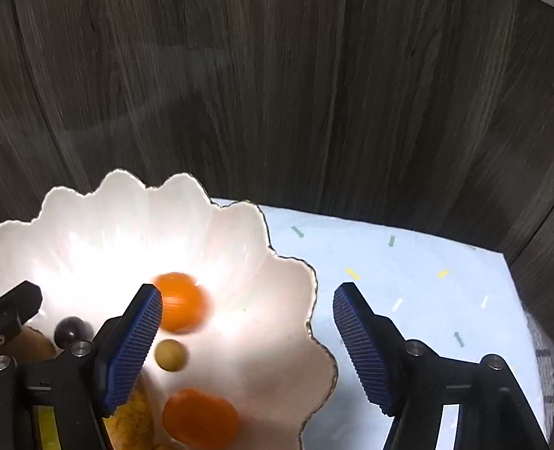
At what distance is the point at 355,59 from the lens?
404 mm

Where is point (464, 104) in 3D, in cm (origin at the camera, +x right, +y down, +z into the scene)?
(22.0, -13.2, 27.8)

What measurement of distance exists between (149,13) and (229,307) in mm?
321

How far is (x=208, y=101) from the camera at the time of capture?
0.379m

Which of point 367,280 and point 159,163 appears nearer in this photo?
point 367,280

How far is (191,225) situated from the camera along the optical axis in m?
0.229

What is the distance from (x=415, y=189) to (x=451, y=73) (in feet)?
0.582

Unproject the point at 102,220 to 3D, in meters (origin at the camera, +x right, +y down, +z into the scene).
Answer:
(-0.149, -0.002, 0.228)

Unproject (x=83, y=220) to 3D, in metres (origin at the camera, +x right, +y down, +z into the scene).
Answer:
(-0.166, -0.002, 0.222)

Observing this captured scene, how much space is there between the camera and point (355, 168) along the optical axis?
1.694ft

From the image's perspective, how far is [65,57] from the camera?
0.238m

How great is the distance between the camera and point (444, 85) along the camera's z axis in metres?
0.292

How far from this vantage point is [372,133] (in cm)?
44.4

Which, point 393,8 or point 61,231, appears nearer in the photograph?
point 61,231

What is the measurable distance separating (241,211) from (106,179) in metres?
0.122

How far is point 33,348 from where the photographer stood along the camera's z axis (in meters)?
0.141

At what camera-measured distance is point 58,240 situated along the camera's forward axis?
213 mm

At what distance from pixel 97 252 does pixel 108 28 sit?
0.247 metres

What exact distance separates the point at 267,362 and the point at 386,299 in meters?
0.118

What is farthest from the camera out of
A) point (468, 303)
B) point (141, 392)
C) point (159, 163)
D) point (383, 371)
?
point (159, 163)

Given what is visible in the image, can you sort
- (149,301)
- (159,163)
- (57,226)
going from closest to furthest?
(149,301) → (57,226) → (159,163)

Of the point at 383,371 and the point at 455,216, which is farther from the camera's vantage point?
the point at 455,216

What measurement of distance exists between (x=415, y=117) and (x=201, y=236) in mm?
314
